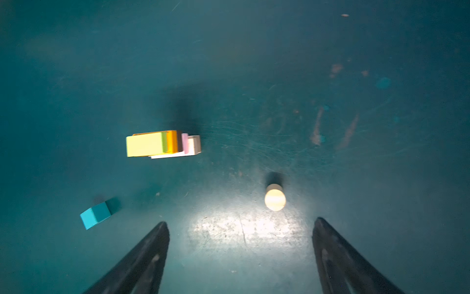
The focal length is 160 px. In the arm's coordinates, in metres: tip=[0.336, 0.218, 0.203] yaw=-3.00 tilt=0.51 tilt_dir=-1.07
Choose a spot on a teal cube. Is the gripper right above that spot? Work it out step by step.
Teal cube: at (95, 214)
Where the gripper would land: (255, 167)
Gap right in the picture ≈ -0.299 m
Gap up in the picture ≈ -0.090 m
Picture right, in the arm's axes = (cos(yaw), sin(yaw)) = (cos(-3.00), sin(-3.00)) = (-0.990, -0.141)
Picture up, in the arm's axes = (-sin(yaw), cos(yaw)) = (0.141, -0.990)
Move = gap right × picture right + gap up × picture up = -0.299 × (-0.990, -0.141) + (-0.090) × (0.141, -0.990) = (0.283, 0.131) m
New position = tip + move = (0.336, 0.218) + (0.283, 0.131) = (0.619, 0.349) m
Distance to move = √(0.283² + 0.131²) = 0.312 m
Lined up (within 0.02 m)? 0.312 ≥ 0.02, so no
